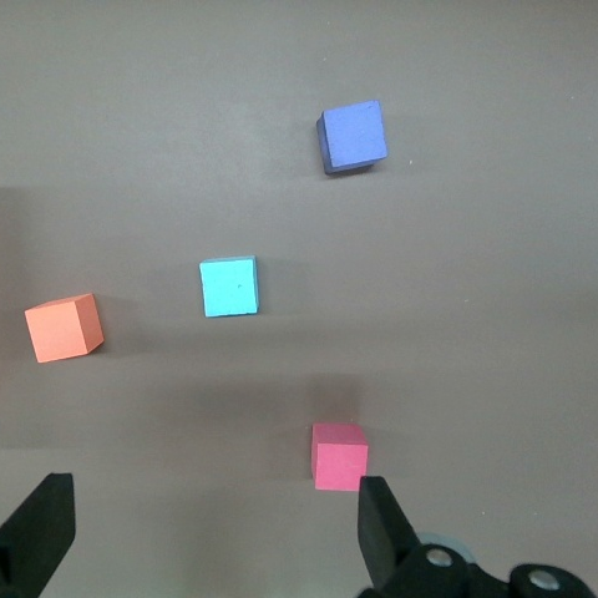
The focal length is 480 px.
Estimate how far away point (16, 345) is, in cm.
61.0
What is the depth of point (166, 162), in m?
0.56
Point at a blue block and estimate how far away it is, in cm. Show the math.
Position in the image: (349, 130)
Endpoints: (345, 105), (358, 168)
Size in pixels = sqrt((358 - 345)^2 + (168 - 105)^2) = 64 px
True size ≈ 6.4 cm
Depth = focal length * true size / size in pixels = 480 * 6.4 / 64 = 48.0 cm
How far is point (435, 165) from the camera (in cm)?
55.6
